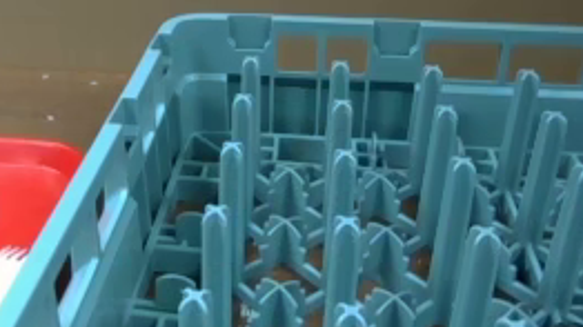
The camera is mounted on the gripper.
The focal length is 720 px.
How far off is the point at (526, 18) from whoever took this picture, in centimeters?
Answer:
Somewhere near 61.1 cm.
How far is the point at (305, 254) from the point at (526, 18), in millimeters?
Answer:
Roughly 329 mm in a straight line.
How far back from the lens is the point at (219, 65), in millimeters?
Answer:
The point at (219, 65) sits about 489 mm away.
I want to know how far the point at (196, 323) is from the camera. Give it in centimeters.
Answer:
Close to 26.5 cm.
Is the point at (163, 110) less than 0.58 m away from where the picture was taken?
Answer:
yep
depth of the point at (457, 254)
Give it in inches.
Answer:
That's 14.6 in.
